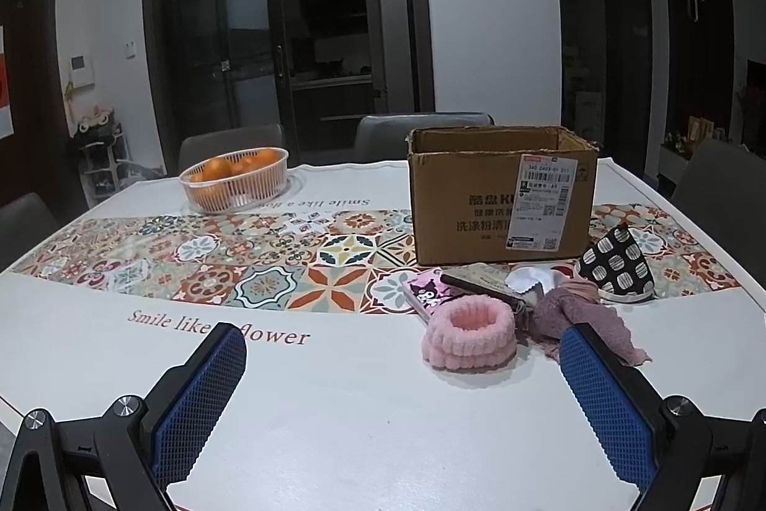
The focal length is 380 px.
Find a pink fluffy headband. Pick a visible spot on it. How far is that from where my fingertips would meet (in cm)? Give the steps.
Where the fingertips would meet: pixel (401, 317), depth ≈ 13.1 cm
Pink fluffy headband: pixel (469, 339), depth ≈ 30.2 cm
Ahead = object depth − fingertip depth = 30.2 − 13.1 = 17.1 cm
Right of the fingertips ≈ 5.6 cm
Down from the fingertips ≈ 6.6 cm
Total distance = √(ahead² + right² + down²) = √(17.1² + 5.6² + 6.6²) = 19.2 cm
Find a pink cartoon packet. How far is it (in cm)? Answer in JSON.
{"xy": [429, 292], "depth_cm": 39.8}
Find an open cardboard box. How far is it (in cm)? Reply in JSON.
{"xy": [500, 193], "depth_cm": 44.2}
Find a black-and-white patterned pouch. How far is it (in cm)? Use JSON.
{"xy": [618, 271], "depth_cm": 38.2}
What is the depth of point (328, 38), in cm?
358.5
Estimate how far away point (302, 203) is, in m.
0.732
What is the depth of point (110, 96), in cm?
175.5
